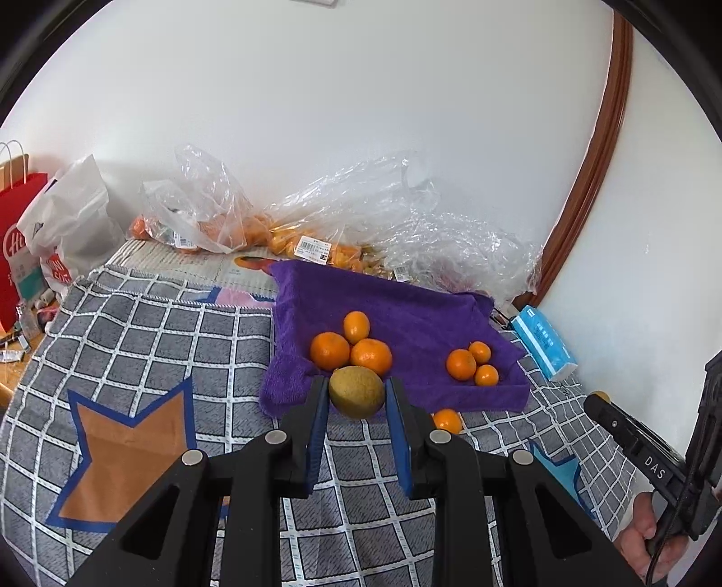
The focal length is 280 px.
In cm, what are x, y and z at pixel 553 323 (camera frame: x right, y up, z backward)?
(56.3, -2.8, -65.0)

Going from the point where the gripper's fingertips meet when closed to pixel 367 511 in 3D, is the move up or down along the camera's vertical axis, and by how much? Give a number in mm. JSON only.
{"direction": "down", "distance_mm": 118}

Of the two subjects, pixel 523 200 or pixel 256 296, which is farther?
pixel 523 200

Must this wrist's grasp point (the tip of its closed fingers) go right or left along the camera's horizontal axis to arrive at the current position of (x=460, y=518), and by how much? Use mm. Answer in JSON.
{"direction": "right", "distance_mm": 24}

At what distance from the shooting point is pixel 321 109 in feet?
1.272

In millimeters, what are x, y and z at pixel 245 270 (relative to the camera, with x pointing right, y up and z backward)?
(-159, 63, -375)

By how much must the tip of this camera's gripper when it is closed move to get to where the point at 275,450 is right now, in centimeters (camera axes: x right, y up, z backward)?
(-2.3, -0.4, 6.0)

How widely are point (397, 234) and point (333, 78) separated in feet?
1.040

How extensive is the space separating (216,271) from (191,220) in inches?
3.68

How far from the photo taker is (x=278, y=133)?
40.1cm

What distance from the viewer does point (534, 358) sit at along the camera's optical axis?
45.6cm

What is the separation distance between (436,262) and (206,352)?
0.385 metres

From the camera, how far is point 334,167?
459mm

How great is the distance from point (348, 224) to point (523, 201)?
463mm

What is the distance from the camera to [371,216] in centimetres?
46.5

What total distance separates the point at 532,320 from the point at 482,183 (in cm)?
31.5

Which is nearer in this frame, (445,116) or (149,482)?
(149,482)

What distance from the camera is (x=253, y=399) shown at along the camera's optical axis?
0.713 ft

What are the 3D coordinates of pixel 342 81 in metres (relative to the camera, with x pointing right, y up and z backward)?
(-0.025, 0.408, -0.359)

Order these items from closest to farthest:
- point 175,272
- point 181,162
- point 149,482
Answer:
point 149,482 < point 181,162 < point 175,272

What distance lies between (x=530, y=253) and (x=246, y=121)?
0.664m

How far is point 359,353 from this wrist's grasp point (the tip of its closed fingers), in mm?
148

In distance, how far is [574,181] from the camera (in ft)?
1.776

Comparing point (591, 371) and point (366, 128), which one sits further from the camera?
point (591, 371)

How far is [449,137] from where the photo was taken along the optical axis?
0.452 meters

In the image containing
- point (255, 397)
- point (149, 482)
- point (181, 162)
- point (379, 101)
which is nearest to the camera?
point (149, 482)

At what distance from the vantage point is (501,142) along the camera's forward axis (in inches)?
18.33
